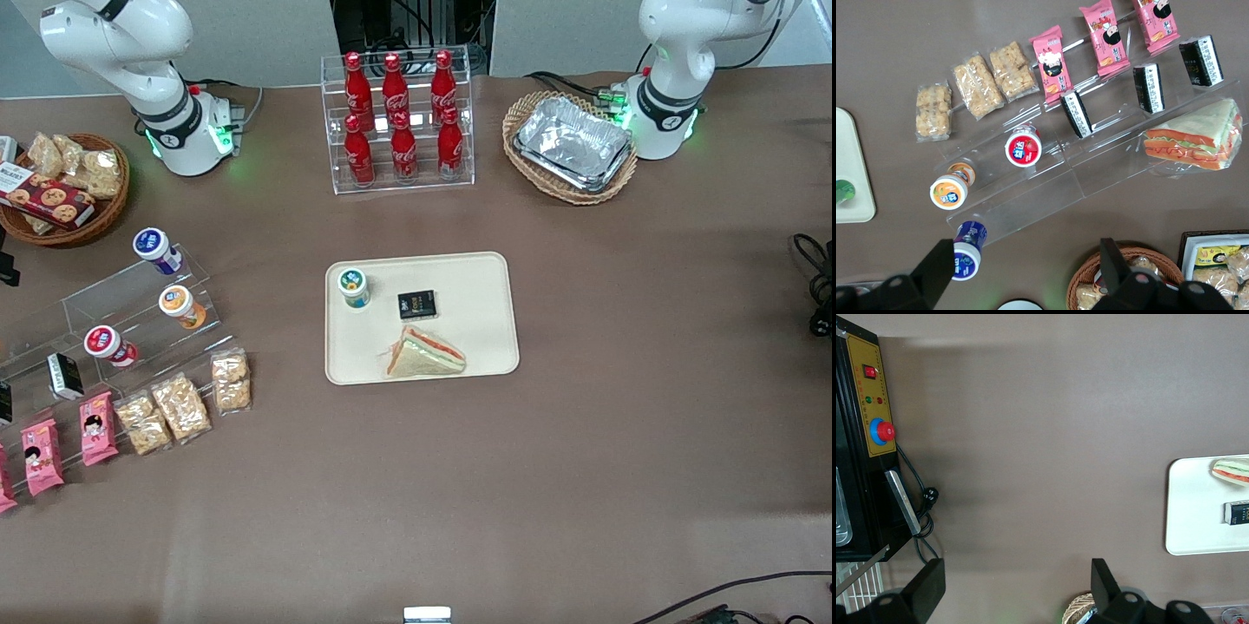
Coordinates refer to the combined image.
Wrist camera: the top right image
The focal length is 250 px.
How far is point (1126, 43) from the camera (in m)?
0.490
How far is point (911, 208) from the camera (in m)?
0.581
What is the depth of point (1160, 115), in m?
0.387
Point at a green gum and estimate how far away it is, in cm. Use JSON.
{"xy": [843, 191], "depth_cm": 53.5}
